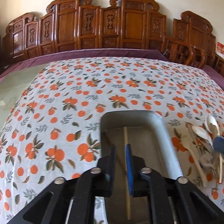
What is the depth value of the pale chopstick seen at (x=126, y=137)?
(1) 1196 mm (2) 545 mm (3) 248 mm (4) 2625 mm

3

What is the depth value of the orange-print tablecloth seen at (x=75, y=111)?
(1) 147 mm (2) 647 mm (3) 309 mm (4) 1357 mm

3

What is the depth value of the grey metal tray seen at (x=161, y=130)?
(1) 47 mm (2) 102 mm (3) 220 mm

3

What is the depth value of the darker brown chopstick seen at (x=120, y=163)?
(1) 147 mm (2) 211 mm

2

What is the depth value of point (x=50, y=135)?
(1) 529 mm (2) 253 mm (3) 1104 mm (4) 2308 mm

2

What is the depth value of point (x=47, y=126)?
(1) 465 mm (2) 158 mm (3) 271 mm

3

